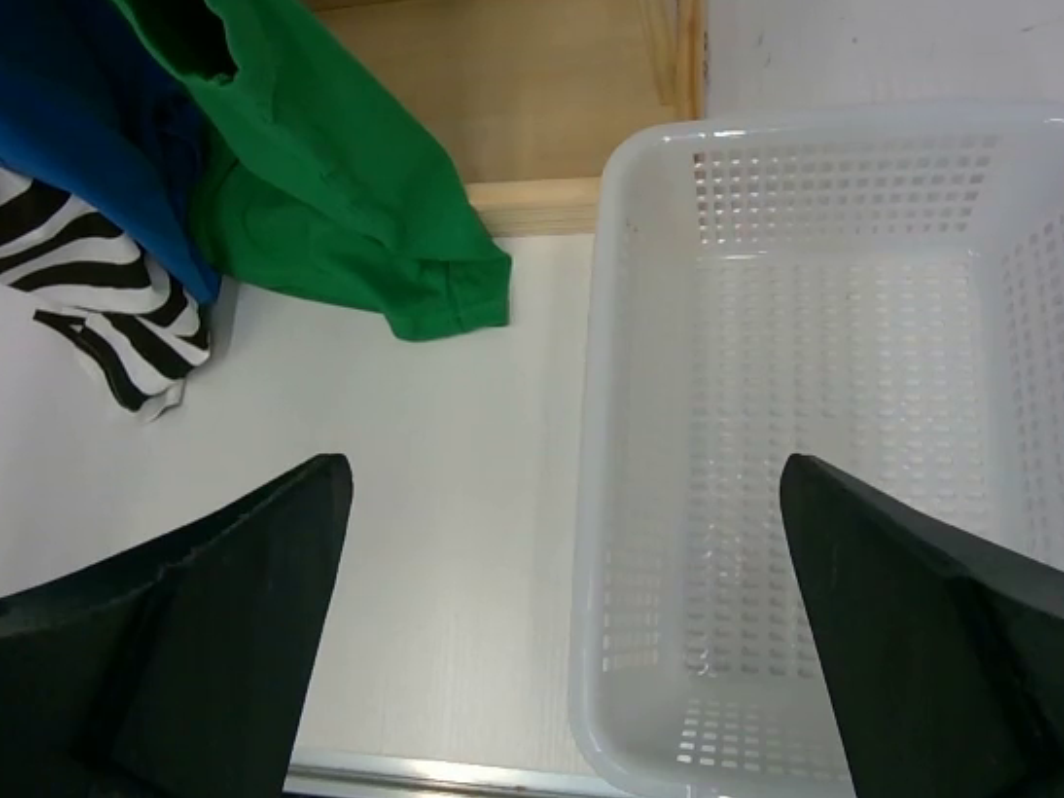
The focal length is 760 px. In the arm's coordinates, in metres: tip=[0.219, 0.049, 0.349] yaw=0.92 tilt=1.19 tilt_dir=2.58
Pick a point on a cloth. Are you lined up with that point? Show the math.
Cloth: pixel (327, 201)
Going straight down, the gripper lands at: (696, 567)
Offset right in the image ≈ -0.202 m
Offset up in the image ≈ 0.214 m
Image right, in the arm's axes = (cos(yaw), sin(yaw)) = (cos(0.92), sin(0.92)) = (0.606, 0.796)
Image up, in the arm's axes = (-sin(yaw), cos(yaw)) = (-0.796, 0.606)
Move = offset right · image right + offset up · image up = -0.202 · (0.606, 0.796) + 0.214 · (-0.796, 0.606) = (-0.293, -0.031) m
Goal = tip + move = (0.219, 0.049) + (-0.293, -0.031) = (-0.074, 0.018) m
Length of the move = √((-0.293)² + (-0.031)²) = 0.295 m
Lined up (within 0.02 m)? 0.295 ≥ 0.02, so no
